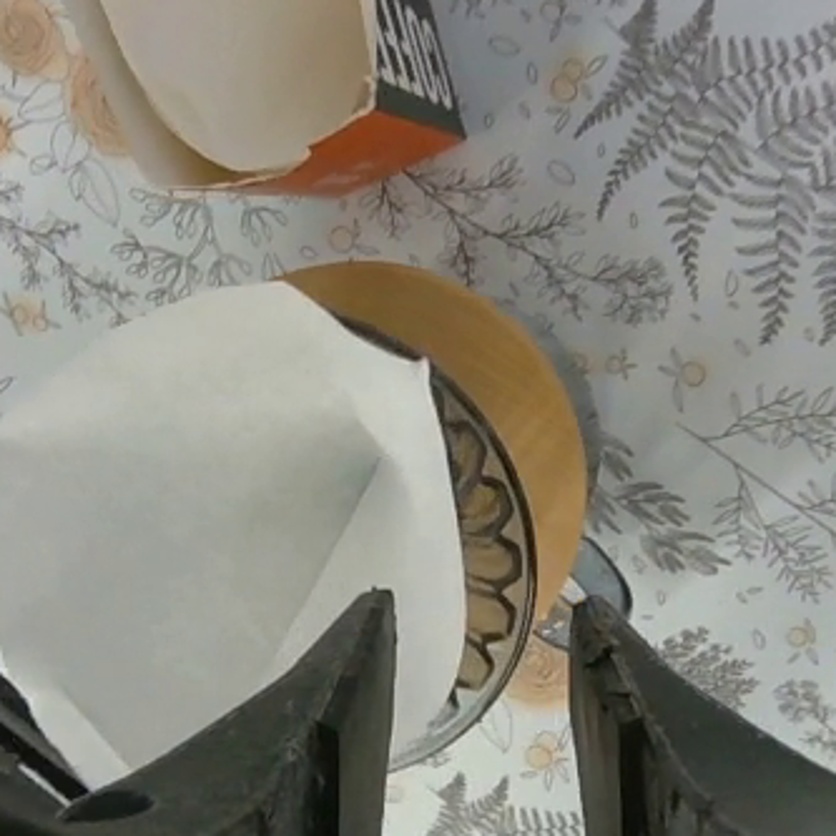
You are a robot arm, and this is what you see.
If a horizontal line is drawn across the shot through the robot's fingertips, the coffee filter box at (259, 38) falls above it.
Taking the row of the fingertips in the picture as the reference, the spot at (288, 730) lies below it.
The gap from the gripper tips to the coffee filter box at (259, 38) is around 0.16 m.
